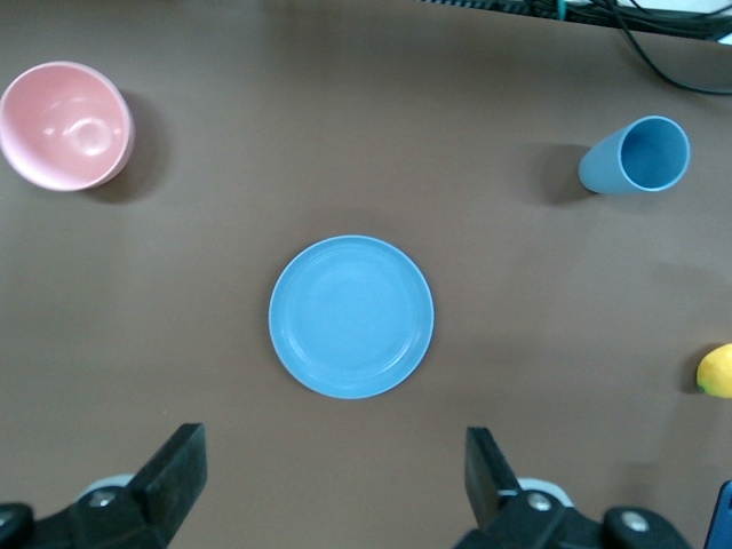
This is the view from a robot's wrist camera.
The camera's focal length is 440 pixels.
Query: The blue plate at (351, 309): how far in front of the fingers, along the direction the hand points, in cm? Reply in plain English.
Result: Along the tool axis, the blue plate at (351, 309) sits beyond the tool tip by 38.6 centimeters.
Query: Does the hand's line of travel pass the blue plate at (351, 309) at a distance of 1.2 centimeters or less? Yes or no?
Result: no
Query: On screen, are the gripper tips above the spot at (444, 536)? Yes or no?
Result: Yes.
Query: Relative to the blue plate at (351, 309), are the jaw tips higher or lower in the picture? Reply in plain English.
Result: In the picture, the jaw tips appear lower than the blue plate at (351, 309).
